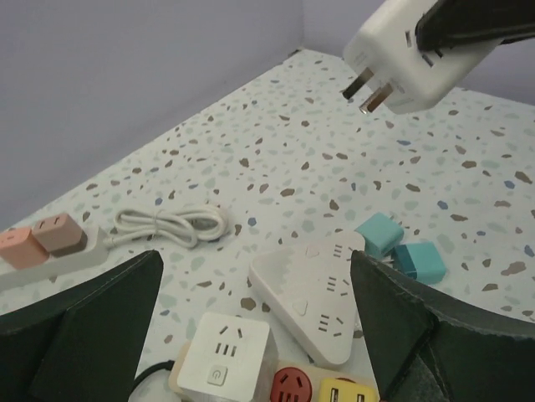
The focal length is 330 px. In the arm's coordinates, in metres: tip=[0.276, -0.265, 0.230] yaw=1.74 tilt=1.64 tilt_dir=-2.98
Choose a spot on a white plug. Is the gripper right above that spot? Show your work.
White plug: pixel (410, 79)
Going straight down, the gripper lands at: (295, 386)
Offset right in the image ~ 0.085 m
Offset up in the image ~ 0.073 m
Image right, in the arm's axes = (cos(yaw), sin(yaw)) = (cos(1.74), sin(1.74)) = (-0.168, 0.986)
Image up, in the arm's axes = (-sin(yaw), cos(yaw)) = (-0.986, -0.168)
Move = offset right * image right + offset up * image up = 0.085 * (-0.168, 0.986) + 0.073 * (-0.986, -0.168) = (-0.086, 0.072) m
Goal = tip + move = (0.276, -0.265) + (-0.086, 0.072) = (0.190, -0.193) m
Distance to move = sqrt((-0.086)**2 + 0.072**2) = 0.112 m
Lined up (within 0.02 m)? 0.112 >= 0.02, so no
